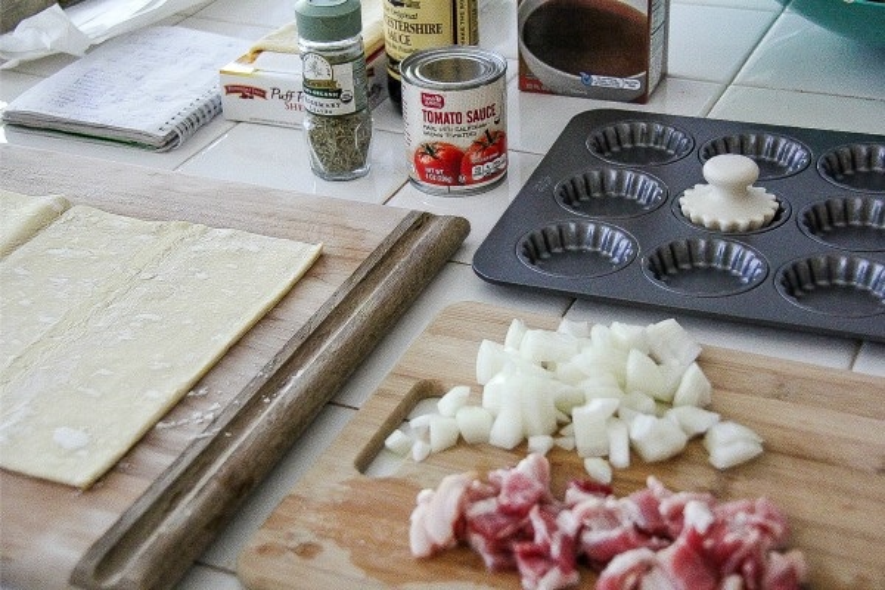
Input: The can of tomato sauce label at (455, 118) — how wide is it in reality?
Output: About 0.06 metres.
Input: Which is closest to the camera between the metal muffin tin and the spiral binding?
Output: The metal muffin tin.
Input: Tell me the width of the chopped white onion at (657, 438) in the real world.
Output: About 0.02 metres.
